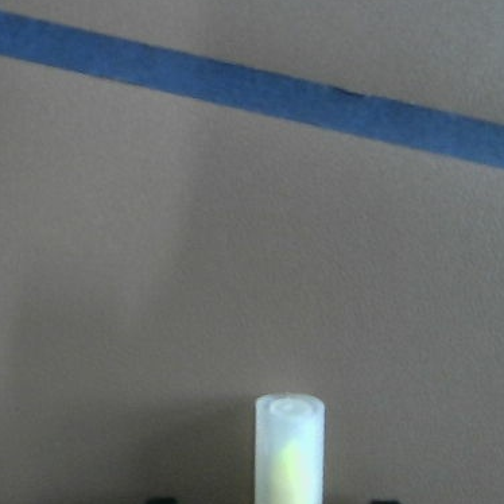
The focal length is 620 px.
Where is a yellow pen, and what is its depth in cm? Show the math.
Pixel: (293, 453)
Edges: (255, 457), (324, 458)
Size in the image = sqrt((324 - 255)^2 + (458 - 457)^2) = 69 px
Physical size ≈ 1.6 cm
Depth = focal length * physical size / size in the image = 620 * 1.6 / 69 = 14.4 cm
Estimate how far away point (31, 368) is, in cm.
15.0
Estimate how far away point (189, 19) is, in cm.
14.7
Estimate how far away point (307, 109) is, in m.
0.15
